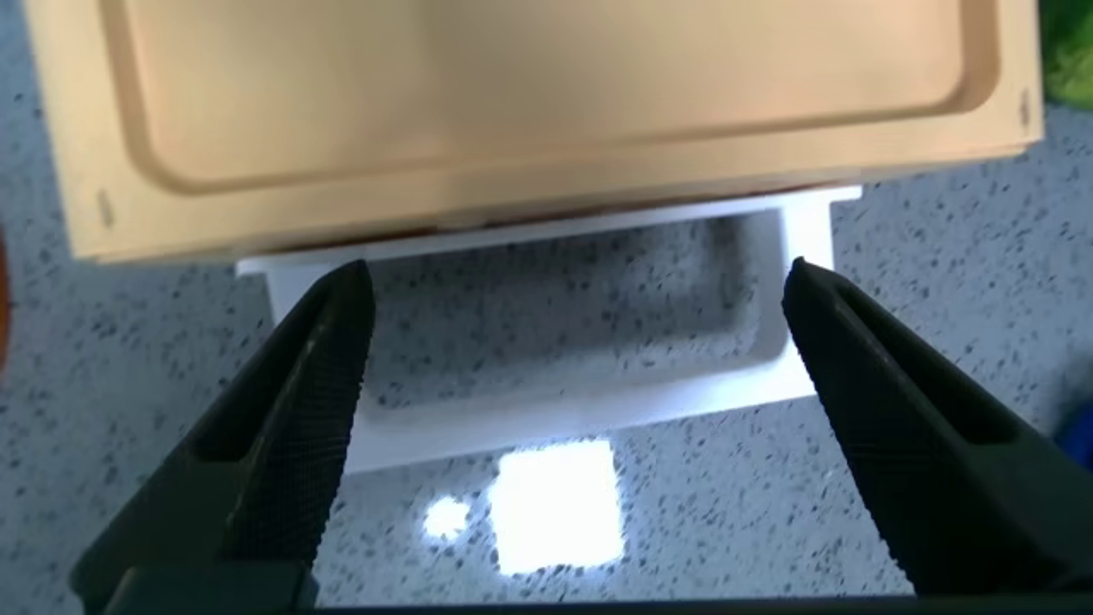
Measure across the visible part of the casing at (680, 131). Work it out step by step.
Real size ≈ 19.2 cm
Opposite edges: (50, 131), (1042, 131)
Size in the image = 1042 - 50 = 992 px
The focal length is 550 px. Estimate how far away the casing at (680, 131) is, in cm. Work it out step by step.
Depth = focal length · real size / size in the image = 550 · 19.2 / 992 = 10.6 cm
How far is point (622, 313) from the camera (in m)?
0.188
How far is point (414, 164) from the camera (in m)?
0.102
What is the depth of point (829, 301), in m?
0.102
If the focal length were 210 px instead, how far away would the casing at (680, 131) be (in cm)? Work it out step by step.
Depth = focal length · real size / size in the image = 210 · 19.2 / 992 = 4.1 cm
